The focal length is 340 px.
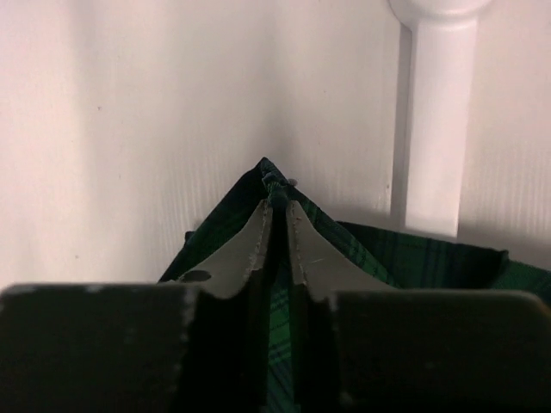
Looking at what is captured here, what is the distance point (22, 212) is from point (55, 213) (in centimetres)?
2.8

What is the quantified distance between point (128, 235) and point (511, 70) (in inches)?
11.16

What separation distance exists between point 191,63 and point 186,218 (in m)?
0.11

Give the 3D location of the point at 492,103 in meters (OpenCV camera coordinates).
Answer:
(0.141, -0.058, 0.213)

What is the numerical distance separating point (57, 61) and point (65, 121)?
4.5 centimetres

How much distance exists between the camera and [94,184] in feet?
0.82

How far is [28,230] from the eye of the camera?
10.15 inches

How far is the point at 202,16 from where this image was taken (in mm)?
235

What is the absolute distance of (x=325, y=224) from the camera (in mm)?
206

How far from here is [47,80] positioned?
25.2 centimetres

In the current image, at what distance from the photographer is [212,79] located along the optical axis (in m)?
0.24

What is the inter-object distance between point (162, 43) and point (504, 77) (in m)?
0.23

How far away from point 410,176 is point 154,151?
175 mm

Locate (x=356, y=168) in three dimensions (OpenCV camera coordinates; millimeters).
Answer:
(55, -18, 224)

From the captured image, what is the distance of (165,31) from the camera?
239 mm

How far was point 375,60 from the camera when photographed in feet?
0.72

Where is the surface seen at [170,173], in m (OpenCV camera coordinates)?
(-0.074, -0.015, 0.241)

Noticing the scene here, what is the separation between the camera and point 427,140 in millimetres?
201
